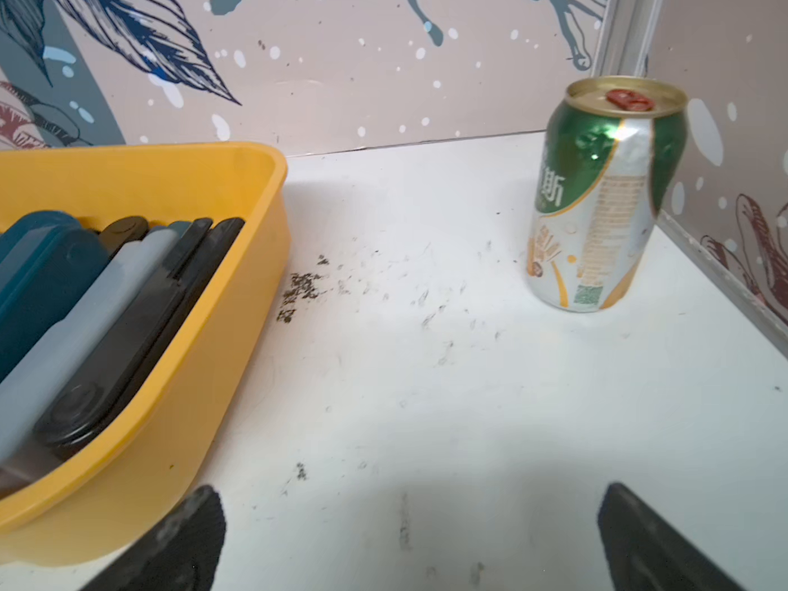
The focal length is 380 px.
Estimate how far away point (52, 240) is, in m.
0.196
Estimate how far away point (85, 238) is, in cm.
20.9
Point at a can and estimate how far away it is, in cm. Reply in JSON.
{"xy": [618, 125], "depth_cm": 16.9}
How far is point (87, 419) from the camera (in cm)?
14.0
